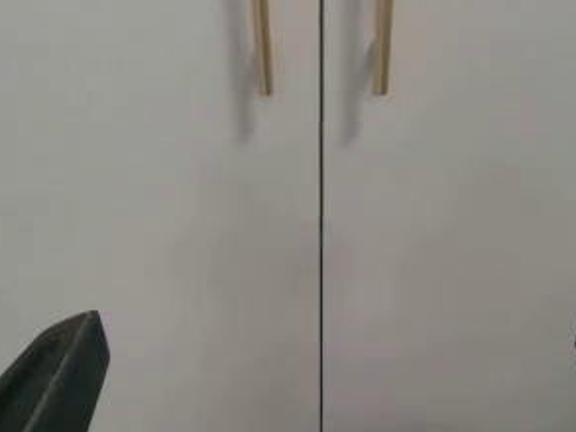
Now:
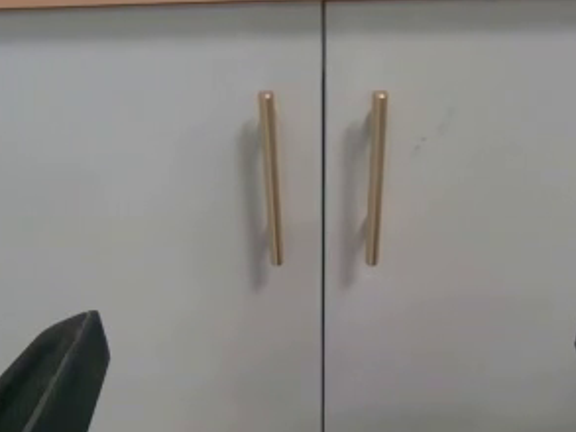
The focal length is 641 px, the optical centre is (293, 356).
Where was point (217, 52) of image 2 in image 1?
out of view
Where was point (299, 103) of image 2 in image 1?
out of view
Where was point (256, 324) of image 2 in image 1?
[243, 195]
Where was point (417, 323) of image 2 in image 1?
[432, 192]
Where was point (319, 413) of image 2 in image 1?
[317, 315]
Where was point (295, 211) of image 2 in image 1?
[288, 32]
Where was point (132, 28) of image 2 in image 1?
out of view
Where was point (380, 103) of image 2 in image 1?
out of view
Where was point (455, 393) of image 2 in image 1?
[474, 289]
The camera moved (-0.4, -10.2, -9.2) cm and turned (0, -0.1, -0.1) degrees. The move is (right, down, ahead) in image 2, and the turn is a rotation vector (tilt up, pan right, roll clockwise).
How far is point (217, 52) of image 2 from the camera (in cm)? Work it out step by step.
Match in image 1: out of view, so can't triangulate
Depth by eye ≈ 43.9 cm
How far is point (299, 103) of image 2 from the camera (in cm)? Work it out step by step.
Match in image 1: out of view, so can't triangulate
Depth by eye ≈ 46.4 cm
